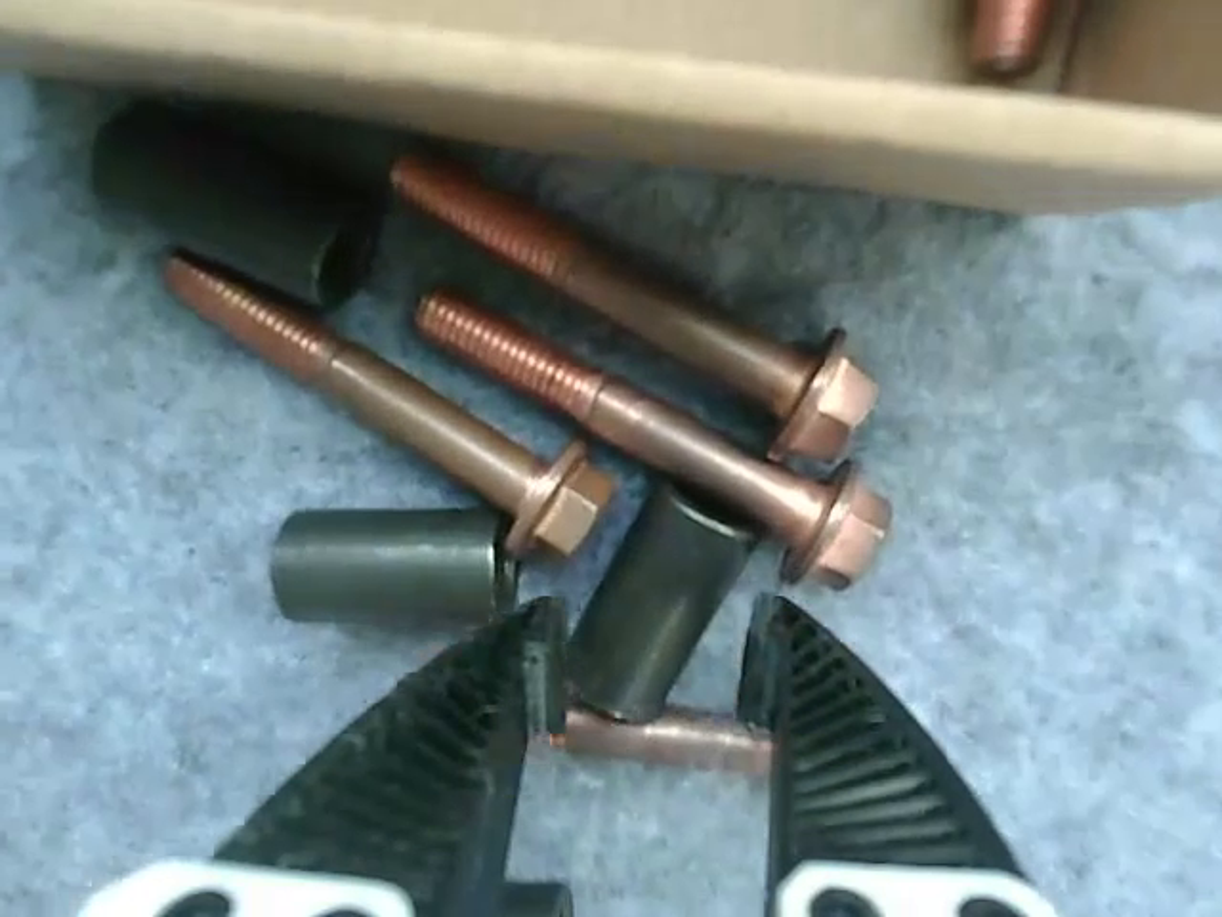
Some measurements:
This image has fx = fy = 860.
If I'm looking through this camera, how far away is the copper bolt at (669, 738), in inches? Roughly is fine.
5 in
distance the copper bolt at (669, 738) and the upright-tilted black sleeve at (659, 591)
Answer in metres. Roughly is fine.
0.03 m
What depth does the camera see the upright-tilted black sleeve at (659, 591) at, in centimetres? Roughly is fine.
12 cm
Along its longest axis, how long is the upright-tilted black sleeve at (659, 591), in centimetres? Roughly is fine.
4 cm
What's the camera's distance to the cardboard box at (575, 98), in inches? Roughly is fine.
3 in
